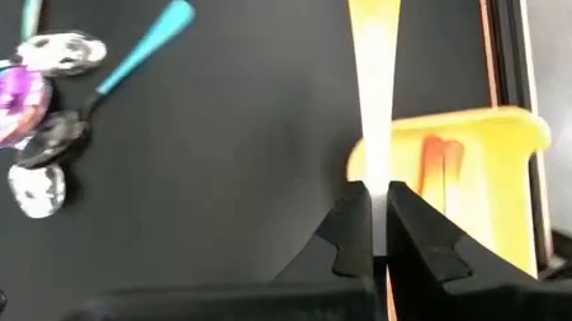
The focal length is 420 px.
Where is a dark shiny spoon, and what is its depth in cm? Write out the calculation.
Position in the image: (60, 136)
Opposite edges: (25, 167), (193, 10)
Size in pixels = √((193 - 25)² + (167 - 10)²) = 230 px
True size ≈ 16.9 cm
Depth = focal length × true size / size in pixels = 420 × 16.9 / 230 = 30.9 cm
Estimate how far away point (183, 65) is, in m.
0.329
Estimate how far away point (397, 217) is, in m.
0.084
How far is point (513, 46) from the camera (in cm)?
34.7
